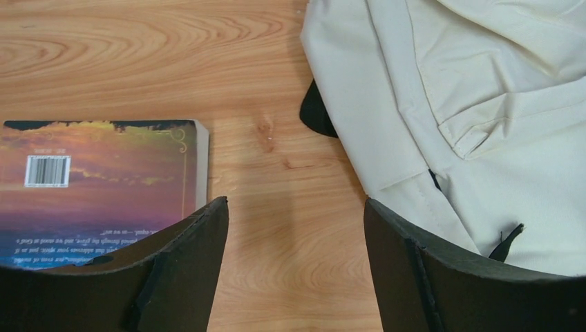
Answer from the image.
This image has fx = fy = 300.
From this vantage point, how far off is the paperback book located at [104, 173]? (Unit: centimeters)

21.3 cm.

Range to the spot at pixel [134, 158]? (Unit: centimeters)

21.4 cm.

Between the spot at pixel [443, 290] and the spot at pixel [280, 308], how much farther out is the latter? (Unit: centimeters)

16.6 cm.

